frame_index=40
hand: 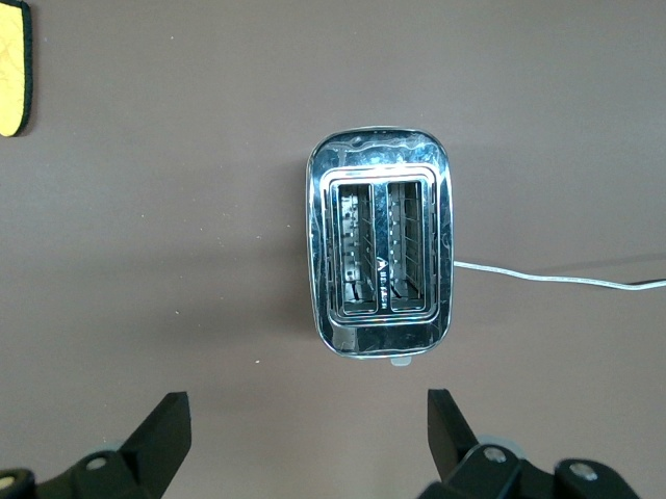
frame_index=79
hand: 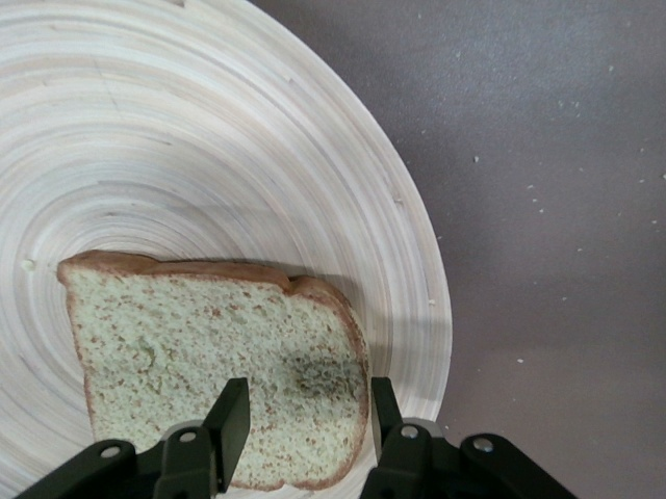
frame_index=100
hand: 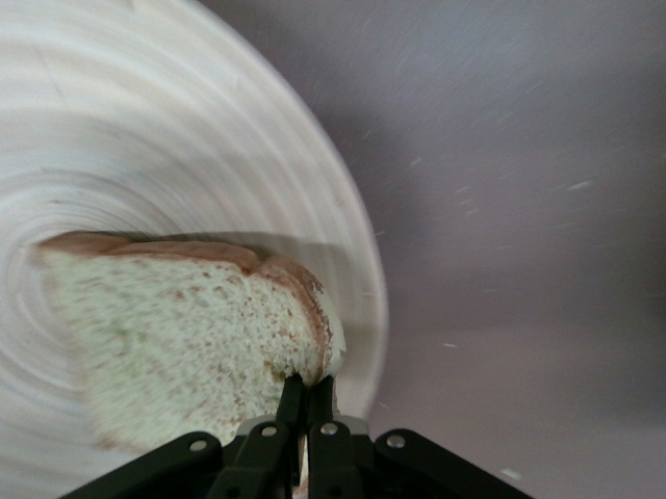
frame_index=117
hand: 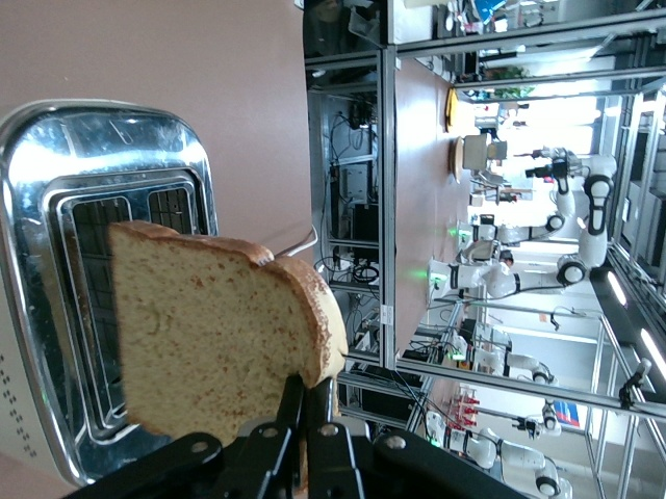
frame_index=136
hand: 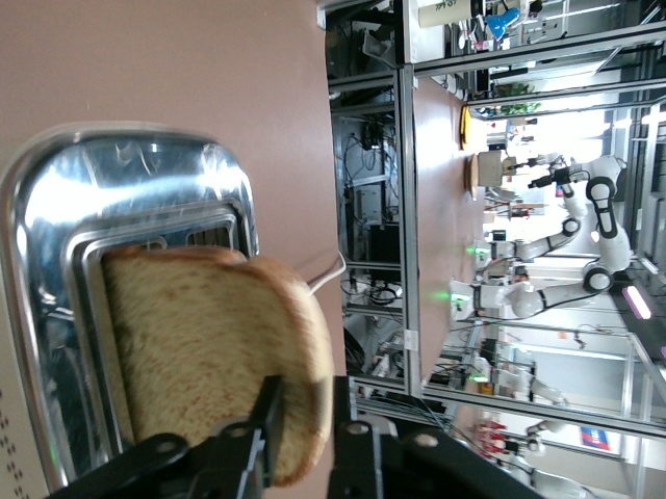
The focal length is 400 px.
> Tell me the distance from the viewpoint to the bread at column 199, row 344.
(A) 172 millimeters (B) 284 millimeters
A
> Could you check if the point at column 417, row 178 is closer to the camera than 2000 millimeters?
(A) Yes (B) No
A
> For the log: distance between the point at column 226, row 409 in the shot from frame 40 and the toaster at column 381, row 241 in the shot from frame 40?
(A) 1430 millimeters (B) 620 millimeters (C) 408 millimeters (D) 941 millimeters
C
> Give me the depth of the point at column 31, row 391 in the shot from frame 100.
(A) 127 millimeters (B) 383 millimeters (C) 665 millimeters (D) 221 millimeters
D
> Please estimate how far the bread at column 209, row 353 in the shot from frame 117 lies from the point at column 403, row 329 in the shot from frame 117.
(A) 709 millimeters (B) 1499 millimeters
B
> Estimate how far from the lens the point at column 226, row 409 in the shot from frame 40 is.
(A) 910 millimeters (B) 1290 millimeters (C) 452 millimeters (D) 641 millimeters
D
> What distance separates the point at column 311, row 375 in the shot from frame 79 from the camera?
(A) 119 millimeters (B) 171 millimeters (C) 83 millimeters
B
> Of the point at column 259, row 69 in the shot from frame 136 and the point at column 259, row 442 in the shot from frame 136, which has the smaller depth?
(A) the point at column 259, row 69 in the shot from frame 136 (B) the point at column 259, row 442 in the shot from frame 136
B
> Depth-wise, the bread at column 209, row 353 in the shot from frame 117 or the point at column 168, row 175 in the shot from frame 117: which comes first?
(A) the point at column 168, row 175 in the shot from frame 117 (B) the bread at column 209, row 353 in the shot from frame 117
B
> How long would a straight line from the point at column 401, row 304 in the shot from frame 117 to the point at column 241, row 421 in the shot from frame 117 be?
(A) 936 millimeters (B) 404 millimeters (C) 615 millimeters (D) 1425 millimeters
D
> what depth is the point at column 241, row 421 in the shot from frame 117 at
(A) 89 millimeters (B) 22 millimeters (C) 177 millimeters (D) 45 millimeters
C
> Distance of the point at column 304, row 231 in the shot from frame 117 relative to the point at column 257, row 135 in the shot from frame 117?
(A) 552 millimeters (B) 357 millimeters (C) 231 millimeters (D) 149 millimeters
C
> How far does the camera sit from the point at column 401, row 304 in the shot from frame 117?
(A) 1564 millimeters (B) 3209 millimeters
A
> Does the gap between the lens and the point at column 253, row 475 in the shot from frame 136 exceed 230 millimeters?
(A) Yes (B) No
B
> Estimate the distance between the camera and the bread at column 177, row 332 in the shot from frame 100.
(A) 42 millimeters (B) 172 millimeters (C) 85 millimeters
B
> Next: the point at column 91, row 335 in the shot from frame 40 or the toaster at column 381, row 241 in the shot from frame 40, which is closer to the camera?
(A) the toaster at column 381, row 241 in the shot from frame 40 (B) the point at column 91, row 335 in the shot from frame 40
A
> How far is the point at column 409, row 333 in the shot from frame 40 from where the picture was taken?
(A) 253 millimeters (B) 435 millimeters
B
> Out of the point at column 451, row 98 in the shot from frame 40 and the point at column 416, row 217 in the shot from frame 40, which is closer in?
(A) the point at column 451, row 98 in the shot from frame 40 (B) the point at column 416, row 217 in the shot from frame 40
B
